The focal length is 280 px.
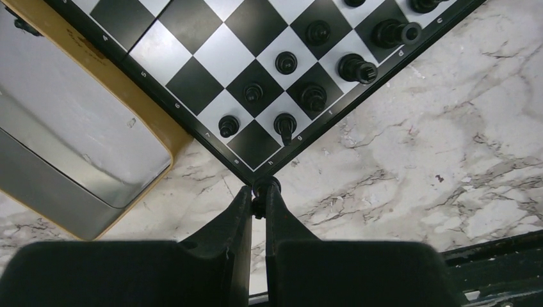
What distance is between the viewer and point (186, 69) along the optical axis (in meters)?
0.200

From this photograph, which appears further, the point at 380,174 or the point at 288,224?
the point at 380,174

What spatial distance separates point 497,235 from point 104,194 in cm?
39.5

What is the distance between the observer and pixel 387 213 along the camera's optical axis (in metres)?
0.273

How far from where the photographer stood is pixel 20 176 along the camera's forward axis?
0.703 ft

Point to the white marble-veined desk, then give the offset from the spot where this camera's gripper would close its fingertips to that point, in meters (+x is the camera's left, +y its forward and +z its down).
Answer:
(415, 147), offset (-0.133, 0.096, -0.027)

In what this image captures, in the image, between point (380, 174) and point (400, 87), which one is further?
point (380, 174)

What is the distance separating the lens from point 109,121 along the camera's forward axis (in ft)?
0.748

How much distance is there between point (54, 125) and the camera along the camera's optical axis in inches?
8.99

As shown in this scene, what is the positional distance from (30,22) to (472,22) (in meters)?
0.291

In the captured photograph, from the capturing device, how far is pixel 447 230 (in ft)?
0.928

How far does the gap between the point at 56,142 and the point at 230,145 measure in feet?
0.493

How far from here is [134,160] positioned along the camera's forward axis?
0.795ft

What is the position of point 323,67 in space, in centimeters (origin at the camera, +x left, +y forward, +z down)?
(-3.6, 20.0, -6.5)

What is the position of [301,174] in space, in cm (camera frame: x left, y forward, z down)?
(-2.5, 25.4, 1.6)

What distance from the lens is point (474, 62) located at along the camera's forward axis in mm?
217

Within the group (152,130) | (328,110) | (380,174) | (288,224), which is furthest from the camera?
(380,174)

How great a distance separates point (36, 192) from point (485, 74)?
36.8cm
